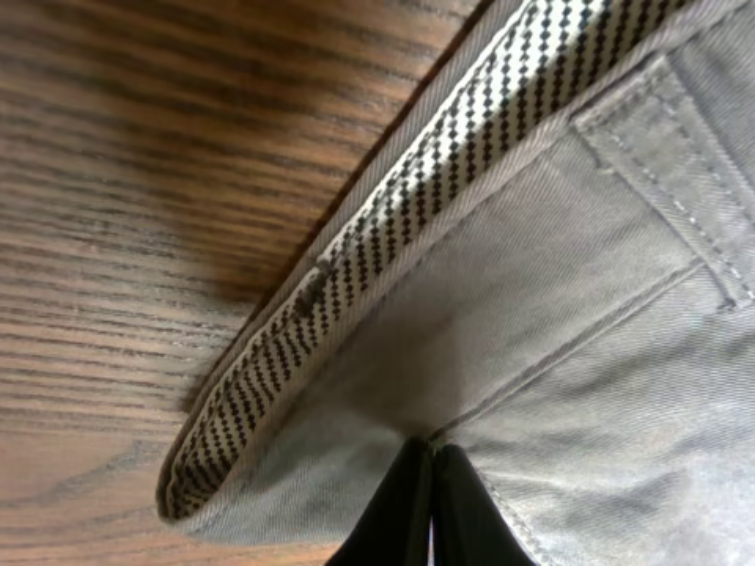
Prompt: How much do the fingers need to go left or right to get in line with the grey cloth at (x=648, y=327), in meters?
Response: Right: 0.036 m

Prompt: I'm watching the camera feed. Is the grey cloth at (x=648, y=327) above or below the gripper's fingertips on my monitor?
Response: Above

